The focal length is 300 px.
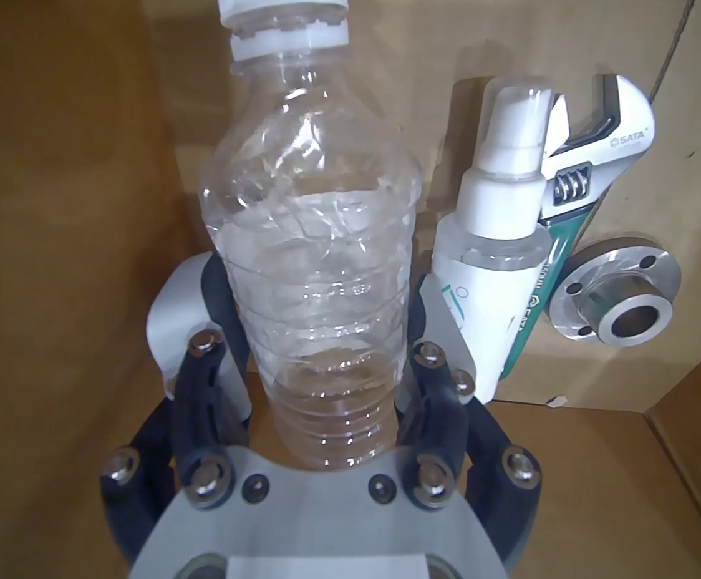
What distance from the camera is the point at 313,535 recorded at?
0.05m

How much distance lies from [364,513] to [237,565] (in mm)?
24

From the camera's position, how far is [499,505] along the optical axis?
0.228 feet

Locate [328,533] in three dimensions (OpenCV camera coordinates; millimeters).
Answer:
(-4, 44, 54)

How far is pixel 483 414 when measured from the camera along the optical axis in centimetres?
8.5

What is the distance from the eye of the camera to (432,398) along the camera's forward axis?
0.08 meters

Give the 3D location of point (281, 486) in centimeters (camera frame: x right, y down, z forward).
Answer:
(-1.4, 4.0, 6.0)

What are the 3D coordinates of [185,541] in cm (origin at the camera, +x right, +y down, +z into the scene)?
(-2.9, 4.6, 5.0)

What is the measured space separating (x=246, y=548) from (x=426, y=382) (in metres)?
0.06

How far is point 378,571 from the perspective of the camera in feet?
0.16

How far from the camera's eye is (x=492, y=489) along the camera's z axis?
0.241 ft

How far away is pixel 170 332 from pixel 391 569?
0.09 m

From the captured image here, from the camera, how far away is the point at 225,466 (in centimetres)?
6.1

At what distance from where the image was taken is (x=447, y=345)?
10.3 cm

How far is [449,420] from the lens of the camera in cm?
7.8
